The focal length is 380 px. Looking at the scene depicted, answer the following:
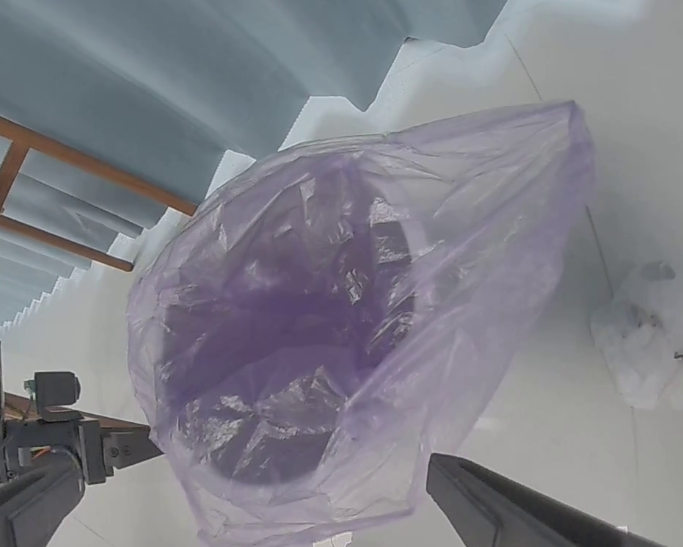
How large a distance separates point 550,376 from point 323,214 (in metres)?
0.267

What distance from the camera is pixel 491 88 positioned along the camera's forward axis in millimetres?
467

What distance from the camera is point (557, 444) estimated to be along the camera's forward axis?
313 mm

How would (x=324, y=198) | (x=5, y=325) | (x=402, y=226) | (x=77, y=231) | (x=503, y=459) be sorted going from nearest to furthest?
(x=402, y=226) < (x=324, y=198) < (x=503, y=459) < (x=77, y=231) < (x=5, y=325)

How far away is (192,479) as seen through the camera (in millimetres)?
205

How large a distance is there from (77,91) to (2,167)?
0.174 m

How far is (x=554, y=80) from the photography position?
0.419m

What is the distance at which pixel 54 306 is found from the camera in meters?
1.199

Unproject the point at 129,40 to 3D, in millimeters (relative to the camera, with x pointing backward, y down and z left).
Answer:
(-405, -317, 266)

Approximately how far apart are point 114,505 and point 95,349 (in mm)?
438

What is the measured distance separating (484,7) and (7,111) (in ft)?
2.266

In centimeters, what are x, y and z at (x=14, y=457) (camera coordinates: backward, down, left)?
(-18.7, 13.3, 22.5)

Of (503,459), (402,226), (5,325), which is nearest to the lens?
(402,226)

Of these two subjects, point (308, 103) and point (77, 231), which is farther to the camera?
point (77, 231)

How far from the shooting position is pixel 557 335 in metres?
0.345

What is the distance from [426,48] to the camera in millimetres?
545

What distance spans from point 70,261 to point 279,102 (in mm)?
916

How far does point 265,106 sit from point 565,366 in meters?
0.549

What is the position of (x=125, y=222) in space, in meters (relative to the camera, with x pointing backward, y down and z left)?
(-0.788, -0.125, 0.500)

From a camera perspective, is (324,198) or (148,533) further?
(148,533)

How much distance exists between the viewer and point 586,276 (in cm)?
34.6

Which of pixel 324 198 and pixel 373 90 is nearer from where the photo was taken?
pixel 324 198

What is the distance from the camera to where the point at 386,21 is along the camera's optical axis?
49.2 centimetres
